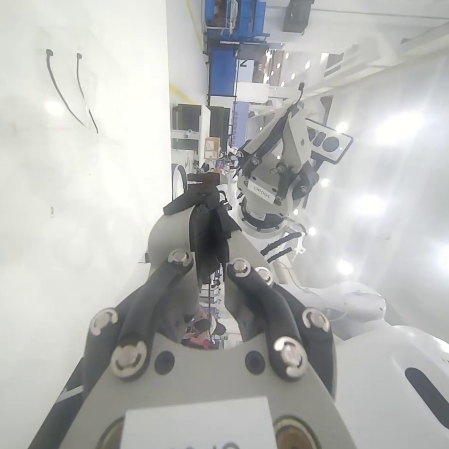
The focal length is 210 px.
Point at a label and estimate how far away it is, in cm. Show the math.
Pixel: (233, 431)
Edges: (123, 430), (273, 430)
Apparent size = 273 - 123 = 150 px
True size: about 3.2 cm
Depth = focal length * true size / apparent size = 210 * 3.2 / 150 = 4.5 cm
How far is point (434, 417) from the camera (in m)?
0.263
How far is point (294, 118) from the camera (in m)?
0.163
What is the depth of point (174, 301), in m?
0.083
